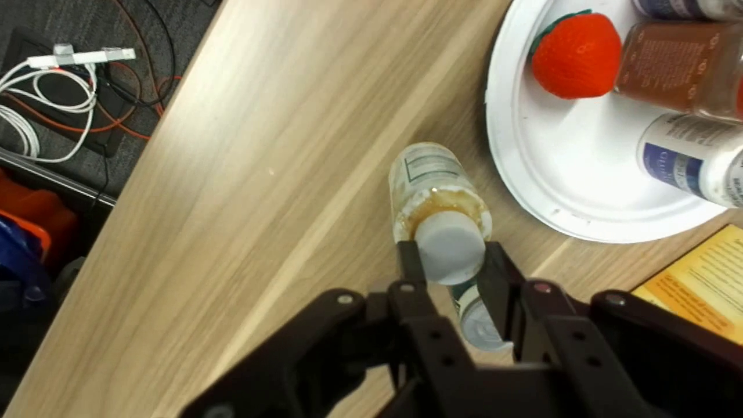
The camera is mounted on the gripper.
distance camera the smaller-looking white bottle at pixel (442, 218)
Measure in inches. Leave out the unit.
6.5

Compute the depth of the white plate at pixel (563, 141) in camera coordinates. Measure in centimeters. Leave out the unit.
28.6

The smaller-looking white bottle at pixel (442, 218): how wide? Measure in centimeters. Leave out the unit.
4.0

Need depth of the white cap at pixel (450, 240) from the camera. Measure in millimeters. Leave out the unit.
163

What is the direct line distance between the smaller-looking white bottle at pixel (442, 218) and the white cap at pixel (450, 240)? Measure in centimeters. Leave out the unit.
0.9

